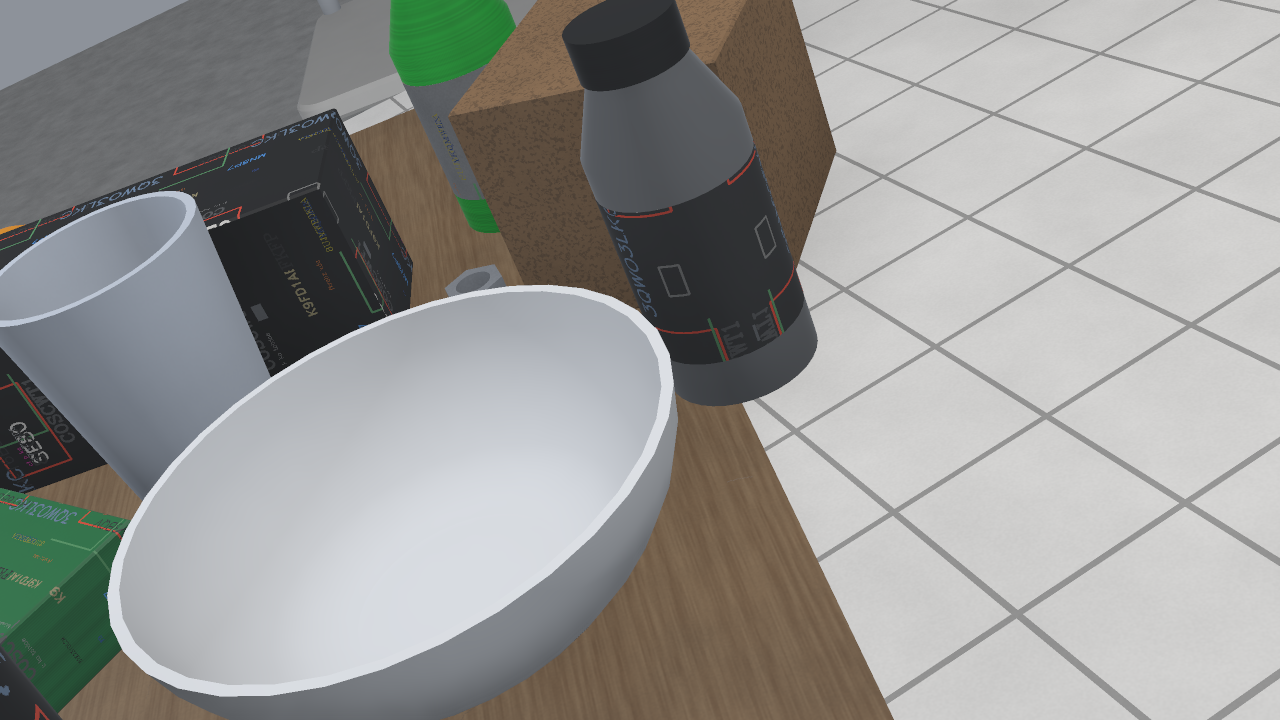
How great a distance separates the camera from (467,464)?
397 millimetres

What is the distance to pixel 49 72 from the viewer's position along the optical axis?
14.623 ft

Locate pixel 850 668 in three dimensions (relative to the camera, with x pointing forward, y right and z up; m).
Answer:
(0.302, 0.045, -0.066)

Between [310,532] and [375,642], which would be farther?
[310,532]

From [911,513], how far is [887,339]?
0.074 meters

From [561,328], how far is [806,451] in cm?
7.4

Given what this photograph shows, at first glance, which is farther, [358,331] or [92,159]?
[92,159]

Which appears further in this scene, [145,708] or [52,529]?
[52,529]

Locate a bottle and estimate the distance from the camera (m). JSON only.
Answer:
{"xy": [687, 205], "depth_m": 0.360}

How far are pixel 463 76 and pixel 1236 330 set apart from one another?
0.902 ft

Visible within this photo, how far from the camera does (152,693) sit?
37.7 centimetres

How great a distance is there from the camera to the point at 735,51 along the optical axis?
409 mm

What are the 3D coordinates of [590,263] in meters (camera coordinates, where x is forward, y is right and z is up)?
(0.448, -0.016, 0.031)

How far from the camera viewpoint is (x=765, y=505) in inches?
13.98

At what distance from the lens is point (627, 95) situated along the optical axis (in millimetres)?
352

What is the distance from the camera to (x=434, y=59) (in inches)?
19.54

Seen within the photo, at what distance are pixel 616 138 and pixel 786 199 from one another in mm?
97

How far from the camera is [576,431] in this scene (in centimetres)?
38.2
